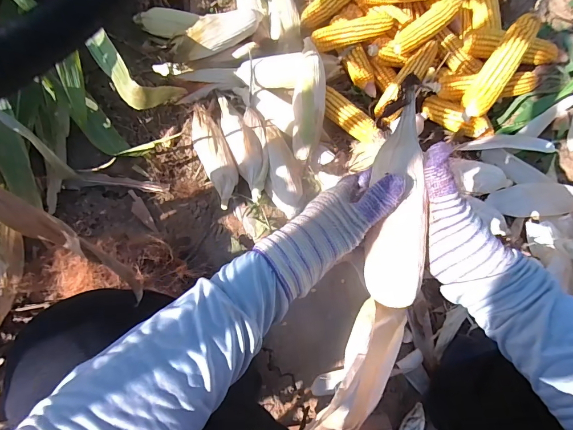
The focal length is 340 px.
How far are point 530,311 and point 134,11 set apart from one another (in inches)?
36.08

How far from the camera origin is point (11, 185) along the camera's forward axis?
2.062 feet

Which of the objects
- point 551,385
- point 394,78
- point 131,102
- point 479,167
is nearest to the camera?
point 551,385

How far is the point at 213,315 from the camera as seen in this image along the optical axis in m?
0.245

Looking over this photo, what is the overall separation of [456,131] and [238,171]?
0.437 metres

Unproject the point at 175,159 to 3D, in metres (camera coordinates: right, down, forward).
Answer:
(-0.245, -0.122, 0.754)

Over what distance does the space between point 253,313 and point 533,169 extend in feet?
2.055

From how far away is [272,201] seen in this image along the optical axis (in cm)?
70.7

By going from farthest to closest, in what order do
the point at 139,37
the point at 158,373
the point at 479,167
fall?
the point at 139,37 > the point at 479,167 > the point at 158,373

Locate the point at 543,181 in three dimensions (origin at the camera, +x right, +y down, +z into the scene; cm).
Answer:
(45.8, -6.0, 61.4)

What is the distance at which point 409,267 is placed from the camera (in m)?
0.305

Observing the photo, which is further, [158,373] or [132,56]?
[132,56]

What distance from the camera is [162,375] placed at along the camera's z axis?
0.732 ft

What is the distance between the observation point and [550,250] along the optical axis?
57.8 cm

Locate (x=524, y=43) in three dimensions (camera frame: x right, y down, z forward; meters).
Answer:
(0.405, -0.292, 0.586)

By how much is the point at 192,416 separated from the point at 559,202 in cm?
66.5

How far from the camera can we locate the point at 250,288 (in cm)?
25.8

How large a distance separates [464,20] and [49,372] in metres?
0.896

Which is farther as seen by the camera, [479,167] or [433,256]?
[479,167]

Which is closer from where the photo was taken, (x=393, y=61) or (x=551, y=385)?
(x=551, y=385)

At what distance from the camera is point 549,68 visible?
2.103 feet

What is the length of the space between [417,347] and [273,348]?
27.0 centimetres

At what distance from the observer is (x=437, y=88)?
67.7cm
